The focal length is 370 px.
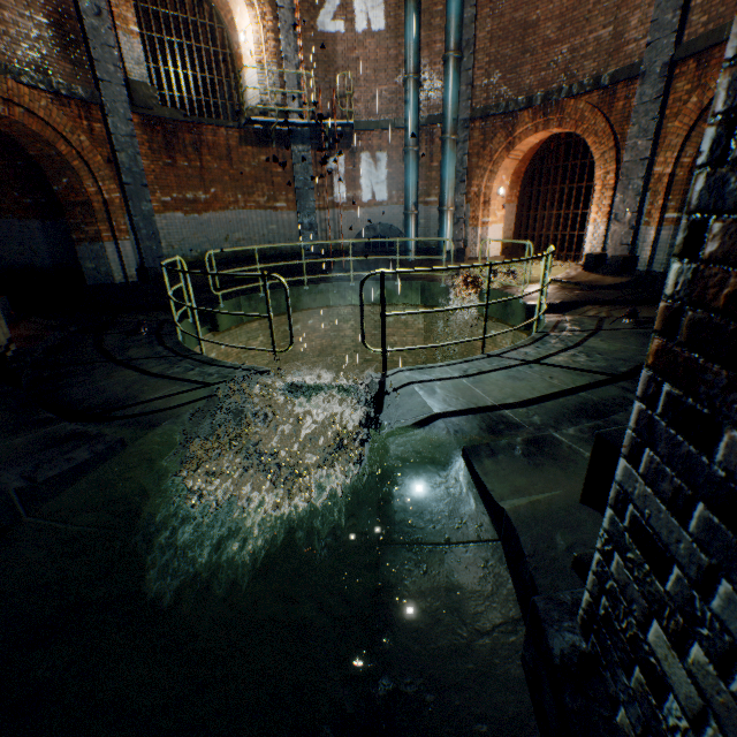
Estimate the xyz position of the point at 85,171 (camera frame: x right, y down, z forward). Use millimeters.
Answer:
(-7025, -4907, 9156)

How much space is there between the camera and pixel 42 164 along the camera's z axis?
29.2 feet

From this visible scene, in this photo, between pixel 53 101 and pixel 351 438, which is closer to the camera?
pixel 351 438

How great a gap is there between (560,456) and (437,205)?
12.6 metres

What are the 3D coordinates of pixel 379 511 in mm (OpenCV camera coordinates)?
(75, 988, 2539)

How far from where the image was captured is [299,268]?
1354 centimetres

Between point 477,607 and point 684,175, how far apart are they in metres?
10.4

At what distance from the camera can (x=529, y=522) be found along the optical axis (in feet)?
6.32

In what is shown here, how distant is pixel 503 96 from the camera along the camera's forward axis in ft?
37.0

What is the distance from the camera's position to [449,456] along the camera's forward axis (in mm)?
2979

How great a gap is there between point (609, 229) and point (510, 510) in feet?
35.0

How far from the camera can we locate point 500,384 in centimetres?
418

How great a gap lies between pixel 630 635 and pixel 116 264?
490 inches

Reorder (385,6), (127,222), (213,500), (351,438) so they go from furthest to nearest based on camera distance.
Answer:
(385,6) > (127,222) > (351,438) > (213,500)

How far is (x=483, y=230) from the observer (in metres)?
13.0

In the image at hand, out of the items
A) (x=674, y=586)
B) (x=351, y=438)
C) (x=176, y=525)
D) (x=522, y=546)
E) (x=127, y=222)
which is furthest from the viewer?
(x=127, y=222)

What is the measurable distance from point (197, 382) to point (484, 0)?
13.8 meters

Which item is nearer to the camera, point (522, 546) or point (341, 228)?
point (522, 546)

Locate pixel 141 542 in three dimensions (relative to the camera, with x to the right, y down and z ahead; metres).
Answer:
(-1.55, 1.19, 2.51)

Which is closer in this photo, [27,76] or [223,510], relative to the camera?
[223,510]

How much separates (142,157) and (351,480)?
11774 mm

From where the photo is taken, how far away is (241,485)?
302cm

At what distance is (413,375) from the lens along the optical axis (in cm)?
448
